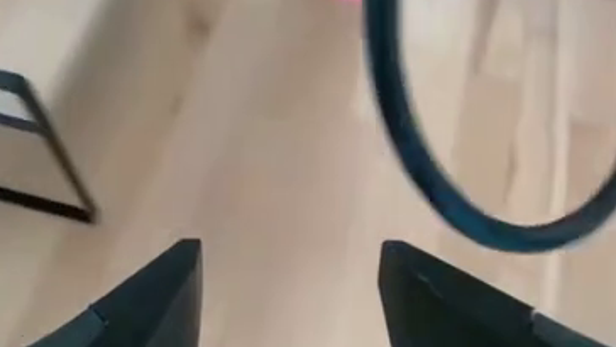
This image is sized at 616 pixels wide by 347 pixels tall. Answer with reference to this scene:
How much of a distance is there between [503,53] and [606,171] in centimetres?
14.2

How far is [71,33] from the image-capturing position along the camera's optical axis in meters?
0.32

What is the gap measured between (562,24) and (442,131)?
0.628ft

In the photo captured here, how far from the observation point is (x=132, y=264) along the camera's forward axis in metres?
0.41

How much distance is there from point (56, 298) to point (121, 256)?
2.20 inches

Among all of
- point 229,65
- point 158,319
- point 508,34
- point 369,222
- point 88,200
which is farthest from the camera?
point 508,34

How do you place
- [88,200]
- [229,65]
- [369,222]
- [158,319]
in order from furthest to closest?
[229,65], [369,222], [88,200], [158,319]

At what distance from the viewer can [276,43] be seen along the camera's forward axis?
0.53 metres

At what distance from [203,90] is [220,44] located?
0.06 metres

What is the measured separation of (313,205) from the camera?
1.472ft

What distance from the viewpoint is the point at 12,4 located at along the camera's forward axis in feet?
1.07

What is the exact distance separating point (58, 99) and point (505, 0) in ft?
1.52

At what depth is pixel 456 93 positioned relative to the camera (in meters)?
0.52

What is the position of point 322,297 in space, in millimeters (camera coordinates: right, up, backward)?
(9, -93, -413)

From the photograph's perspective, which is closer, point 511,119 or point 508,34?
point 511,119

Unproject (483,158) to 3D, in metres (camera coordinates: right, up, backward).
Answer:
(0.148, 0.013, -0.492)

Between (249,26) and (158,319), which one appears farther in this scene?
(249,26)

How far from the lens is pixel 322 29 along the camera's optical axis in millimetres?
541

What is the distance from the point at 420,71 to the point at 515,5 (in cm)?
14.1

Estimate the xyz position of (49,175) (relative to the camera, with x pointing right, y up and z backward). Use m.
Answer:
(-0.215, -0.001, -0.432)

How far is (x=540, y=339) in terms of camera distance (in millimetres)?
70

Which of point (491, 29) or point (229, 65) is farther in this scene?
point (491, 29)

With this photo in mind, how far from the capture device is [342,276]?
1.389 feet
